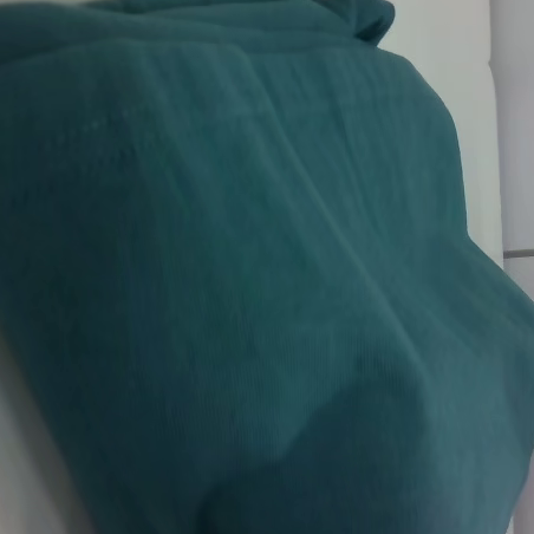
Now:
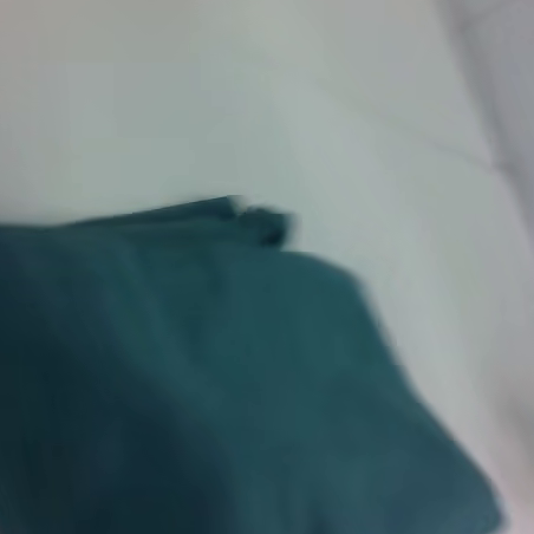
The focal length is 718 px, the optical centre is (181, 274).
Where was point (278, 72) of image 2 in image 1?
out of view
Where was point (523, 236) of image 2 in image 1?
[529, 170]
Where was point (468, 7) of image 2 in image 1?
out of view
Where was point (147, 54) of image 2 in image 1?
out of view
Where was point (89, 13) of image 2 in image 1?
out of view
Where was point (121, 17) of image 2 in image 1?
out of view
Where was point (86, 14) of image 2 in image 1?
out of view
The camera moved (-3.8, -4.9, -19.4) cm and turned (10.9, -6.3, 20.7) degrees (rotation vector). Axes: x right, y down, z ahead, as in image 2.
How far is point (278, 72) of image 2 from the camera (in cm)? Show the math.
Same point in image 1: out of view, so can't triangulate
Depth by eye ≈ 60.5 cm
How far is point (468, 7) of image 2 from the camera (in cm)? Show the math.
Same point in image 1: out of view, so can't triangulate
Depth by eye ≈ 91.0 cm
